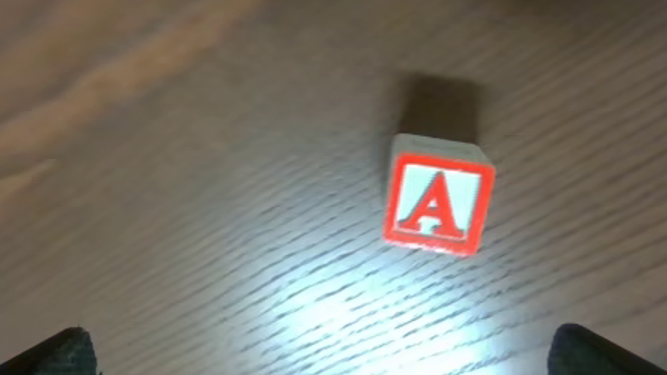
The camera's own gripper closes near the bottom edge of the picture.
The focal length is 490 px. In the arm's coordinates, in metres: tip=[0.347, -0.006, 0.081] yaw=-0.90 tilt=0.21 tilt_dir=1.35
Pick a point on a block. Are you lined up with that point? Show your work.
Block: at (444, 171)
Going straight down, the gripper lands at: (349, 214)
Offset right in the image ≈ 0.031 m
Offset up in the image ≈ 0.024 m
Image right, in the arm's axes = (cos(yaw), sin(yaw)) = (cos(-0.90), sin(-0.90)) = (0.622, -0.783)
Image up, in the arm's axes = (-sin(yaw), cos(yaw)) = (0.783, 0.622)
Move = offset right · image right + offset up · image up = 0.031 · (0.622, -0.783) + 0.024 · (0.783, 0.622) = (0.038, -0.009) m
New position = tip + move = (0.347, -0.006) + (0.038, -0.009) = (0.385, -0.015) m
Distance to move = √(0.038² + (-0.009)²) = 0.039 m
Lined up (within 0.02 m)? 0.039 ≥ 0.02, so no
